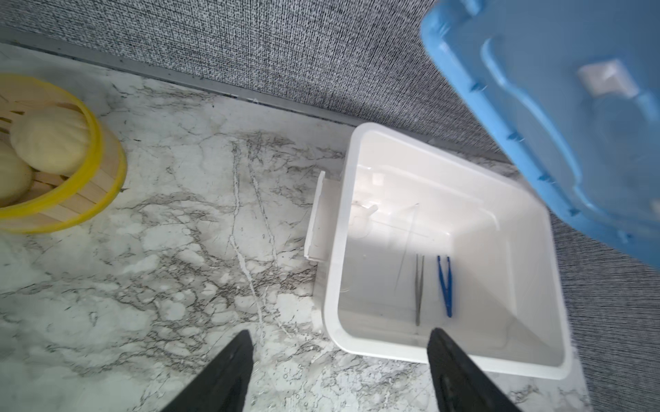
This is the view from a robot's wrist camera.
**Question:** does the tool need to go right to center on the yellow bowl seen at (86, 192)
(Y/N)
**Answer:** N

